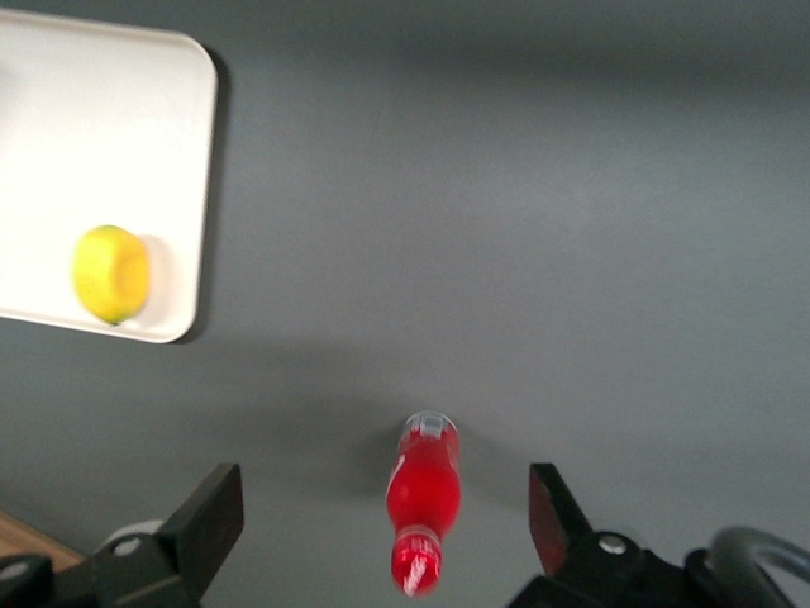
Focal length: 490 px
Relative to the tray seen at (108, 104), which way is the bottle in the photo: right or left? Right.
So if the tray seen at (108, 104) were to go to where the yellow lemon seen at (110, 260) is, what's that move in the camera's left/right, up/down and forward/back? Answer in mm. Right by 22 millimeters / down by 140 millimeters / back by 31 millimeters.
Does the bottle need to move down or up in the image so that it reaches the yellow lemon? Up.
